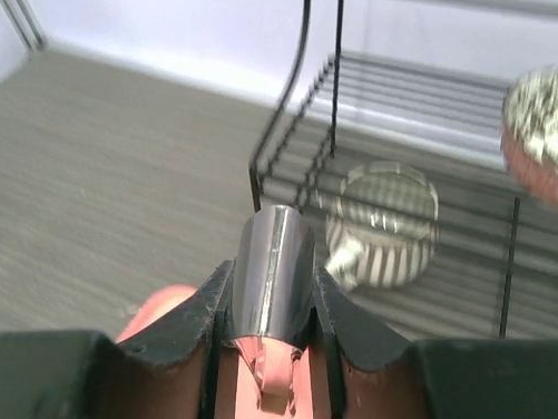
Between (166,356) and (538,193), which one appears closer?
(166,356)

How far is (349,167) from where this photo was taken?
512mm

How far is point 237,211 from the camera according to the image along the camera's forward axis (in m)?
0.485

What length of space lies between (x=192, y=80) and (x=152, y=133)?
118mm

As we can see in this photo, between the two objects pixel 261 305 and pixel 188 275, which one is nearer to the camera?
pixel 261 305

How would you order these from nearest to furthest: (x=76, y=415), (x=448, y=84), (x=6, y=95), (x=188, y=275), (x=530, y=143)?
1. (x=76, y=415)
2. (x=530, y=143)
3. (x=188, y=275)
4. (x=448, y=84)
5. (x=6, y=95)

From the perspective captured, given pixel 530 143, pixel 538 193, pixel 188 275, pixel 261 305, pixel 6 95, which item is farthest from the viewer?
pixel 6 95

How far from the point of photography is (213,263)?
0.445 metres

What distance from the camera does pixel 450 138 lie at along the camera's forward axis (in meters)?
0.519

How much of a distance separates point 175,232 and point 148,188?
7.5cm

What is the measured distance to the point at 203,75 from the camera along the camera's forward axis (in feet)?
2.125

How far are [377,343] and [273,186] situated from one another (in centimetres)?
43.5

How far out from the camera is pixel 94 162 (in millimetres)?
546

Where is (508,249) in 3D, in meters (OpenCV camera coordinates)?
(0.229, 0.040, 0.430)

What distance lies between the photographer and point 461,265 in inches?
16.64

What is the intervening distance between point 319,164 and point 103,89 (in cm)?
34.8

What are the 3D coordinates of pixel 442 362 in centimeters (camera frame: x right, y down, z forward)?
(1.2, 1.1, 3.2)

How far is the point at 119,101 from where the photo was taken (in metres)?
0.619

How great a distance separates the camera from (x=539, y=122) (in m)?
0.312

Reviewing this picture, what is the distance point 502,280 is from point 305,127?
293 millimetres

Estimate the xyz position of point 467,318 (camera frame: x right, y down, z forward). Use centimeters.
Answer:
(17.1, 9.9, 39.0)

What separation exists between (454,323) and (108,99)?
0.532 metres

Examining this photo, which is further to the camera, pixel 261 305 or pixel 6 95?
pixel 6 95
